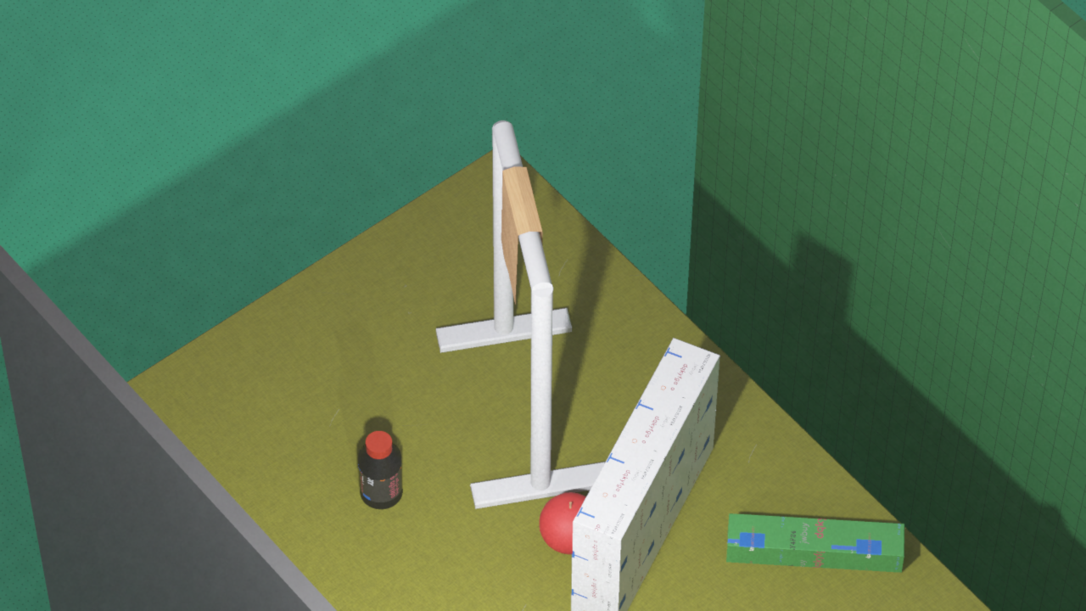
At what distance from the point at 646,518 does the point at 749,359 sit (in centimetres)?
109.2

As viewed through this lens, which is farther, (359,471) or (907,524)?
(907,524)

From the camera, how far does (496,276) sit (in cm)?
455.1

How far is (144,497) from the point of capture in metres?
4.27

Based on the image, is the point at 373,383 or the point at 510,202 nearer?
the point at 510,202

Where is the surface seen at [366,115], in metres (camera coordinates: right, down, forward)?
(-0.262, -0.281, 5.756)

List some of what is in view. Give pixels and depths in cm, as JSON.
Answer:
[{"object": "bottle", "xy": [380, 472], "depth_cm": 444.8}]

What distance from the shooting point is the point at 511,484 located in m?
4.51

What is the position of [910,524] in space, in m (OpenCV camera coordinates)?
(0.500, 0.298, 5.280)

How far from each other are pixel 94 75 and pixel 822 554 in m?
1.79

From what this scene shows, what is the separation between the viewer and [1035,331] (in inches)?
185.69

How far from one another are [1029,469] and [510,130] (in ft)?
3.18

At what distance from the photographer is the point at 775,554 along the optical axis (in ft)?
14.59

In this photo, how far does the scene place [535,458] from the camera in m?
4.46

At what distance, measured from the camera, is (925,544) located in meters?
5.28

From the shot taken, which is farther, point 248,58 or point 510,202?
point 248,58

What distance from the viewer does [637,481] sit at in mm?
4305

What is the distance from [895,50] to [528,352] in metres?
0.57
